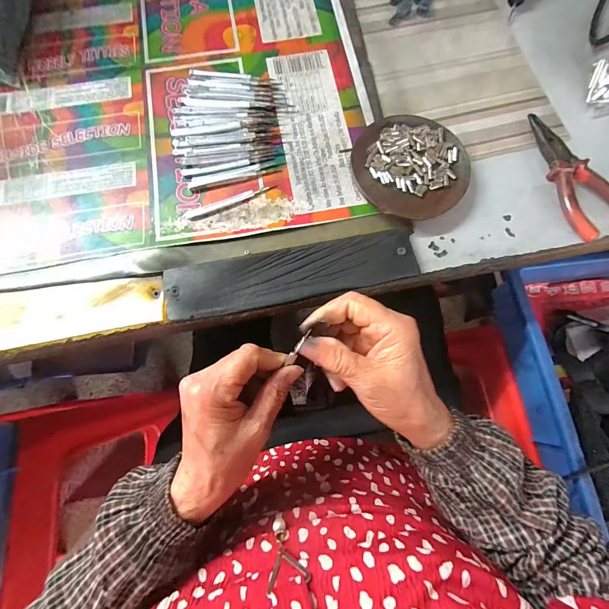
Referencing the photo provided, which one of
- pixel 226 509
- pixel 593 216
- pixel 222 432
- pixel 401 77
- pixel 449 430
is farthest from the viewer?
pixel 401 77

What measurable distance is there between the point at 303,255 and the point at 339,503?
21.0 cm

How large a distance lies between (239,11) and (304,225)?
0.293 meters

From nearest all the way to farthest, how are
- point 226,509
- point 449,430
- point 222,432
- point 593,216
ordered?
point 222,432
point 449,430
point 226,509
point 593,216

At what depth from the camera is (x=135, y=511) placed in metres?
0.214

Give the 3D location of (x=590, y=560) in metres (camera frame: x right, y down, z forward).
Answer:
(0.210, 0.189, 0.228)

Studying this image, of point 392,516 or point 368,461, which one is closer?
point 392,516

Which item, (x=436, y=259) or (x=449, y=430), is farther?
(x=436, y=259)

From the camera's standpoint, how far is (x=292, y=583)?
0.192 metres

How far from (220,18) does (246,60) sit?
72mm

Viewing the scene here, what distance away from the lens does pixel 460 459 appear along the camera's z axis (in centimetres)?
22.4

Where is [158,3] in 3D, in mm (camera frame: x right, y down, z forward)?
(-176, -361, 371)

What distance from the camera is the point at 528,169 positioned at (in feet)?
1.060

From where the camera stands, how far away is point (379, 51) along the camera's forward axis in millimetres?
359

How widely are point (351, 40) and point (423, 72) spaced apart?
0.091 m

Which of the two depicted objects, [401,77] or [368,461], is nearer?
[368,461]

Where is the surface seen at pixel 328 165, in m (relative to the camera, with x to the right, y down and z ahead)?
(0.025, -0.143, 0.318)

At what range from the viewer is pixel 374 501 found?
0.836 feet

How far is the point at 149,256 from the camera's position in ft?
0.944

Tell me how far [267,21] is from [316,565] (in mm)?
537

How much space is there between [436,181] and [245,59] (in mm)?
257

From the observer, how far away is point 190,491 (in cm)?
20.5

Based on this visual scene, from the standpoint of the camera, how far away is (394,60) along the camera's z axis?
1.170 feet
